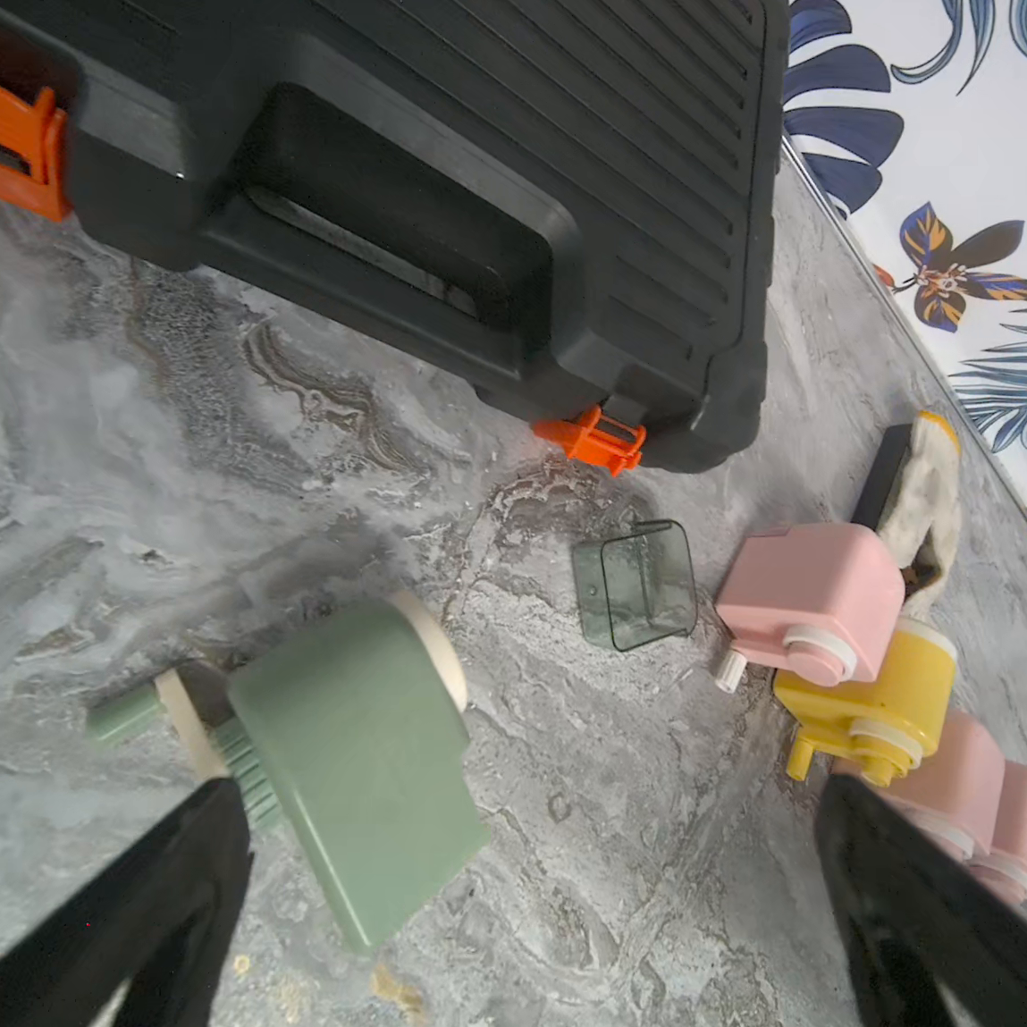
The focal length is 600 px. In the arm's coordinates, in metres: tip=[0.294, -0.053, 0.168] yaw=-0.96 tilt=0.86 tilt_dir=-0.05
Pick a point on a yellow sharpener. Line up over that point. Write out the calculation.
Yellow sharpener: at (897, 700)
Where the gripper would land: (330, 706)
Gap right in the image ≈ 0.295 m
Gap up in the image ≈ -0.025 m
Image right, in the arm's axes = (cos(yaw), sin(yaw)) = (cos(-0.96), sin(-0.96)) = (0.574, -0.819)
Image up, in the arm's axes = (-sin(yaw), cos(yaw)) = (0.819, 0.574)
Move = gap right * image right + gap up * image up = 0.295 * (0.574, -0.819) + (-0.025) * (0.819, 0.574) = (0.149, -0.256) m
New position = tip + move = (0.294, -0.053) + (0.149, -0.256) = (0.443, -0.309) m
Distance to move = sqrt(0.149^2 + (-0.256)^2) = 0.296 m
Lined up before the move (within 0.02 m)? 0.296 >= 0.02, so no
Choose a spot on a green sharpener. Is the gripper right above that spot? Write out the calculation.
Green sharpener: at (359, 765)
Where the gripper would land: (330, 706)
Gap right in the image ≈ 0.009 m
Gap up in the image ≈ -0.016 m
Image right, in the arm's axes = (cos(yaw), sin(yaw)) = (cos(-0.96), sin(-0.96)) = (0.574, -0.819)
Image up, in the arm's axes = (-sin(yaw), cos(yaw)) = (0.819, 0.574)
Move = gap right * image right + gap up * image up = 0.009 * (0.574, -0.819) + (-0.016) * (0.819, 0.574) = (-0.008, -0.017) m
New position = tip + move = (0.294, -0.053) + (-0.008, -0.017) = (0.286, -0.070) m
Distance to move = sqrt((-0.008)^2 + (-0.017)^2) = 0.019 m
Lined up (within 0.02 m)? 0.019 < 0.02, so yes
